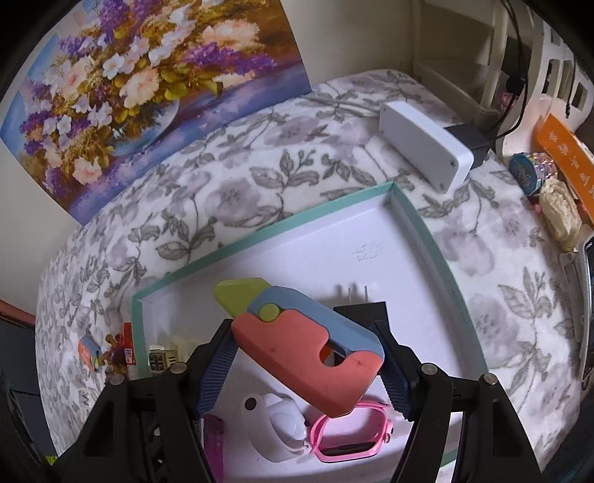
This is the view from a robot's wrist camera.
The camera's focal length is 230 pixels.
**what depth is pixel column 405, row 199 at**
Relative to the camera, pixel column 405, row 199 sits at a depth of 17.0 cm.

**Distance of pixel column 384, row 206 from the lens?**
The z-distance from the camera to pixel column 384, row 206 is 20.0 cm.

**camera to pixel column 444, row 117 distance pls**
Judging by eye, pixel column 444, row 117 is 22.9 cm from the camera.

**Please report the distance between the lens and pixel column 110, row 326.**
Pixel column 110, row 326 has a depth from the camera of 23.5 cm.

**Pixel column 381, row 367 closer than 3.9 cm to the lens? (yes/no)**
no

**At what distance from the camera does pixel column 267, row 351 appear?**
The camera is separated from pixel column 267, row 351 by 9.1 cm.

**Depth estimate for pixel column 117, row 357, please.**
Pixel column 117, row 357 appears at a camera distance of 19.3 cm.

